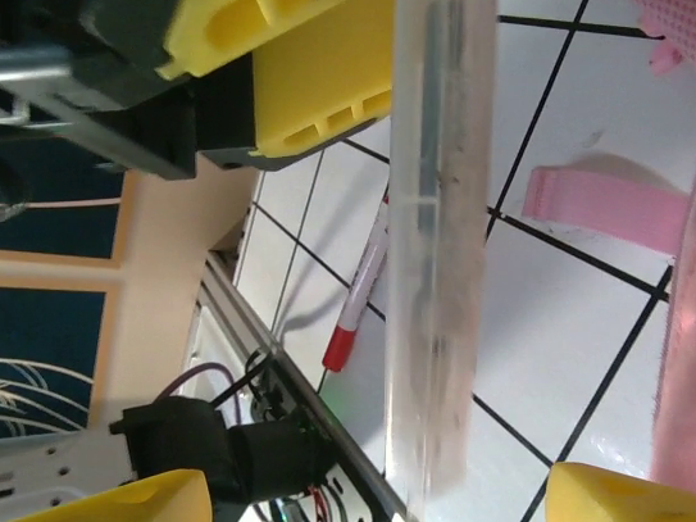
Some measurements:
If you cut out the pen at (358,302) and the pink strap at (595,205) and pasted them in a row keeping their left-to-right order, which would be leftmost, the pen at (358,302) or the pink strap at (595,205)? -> the pen
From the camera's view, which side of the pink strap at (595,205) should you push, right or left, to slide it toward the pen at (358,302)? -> right
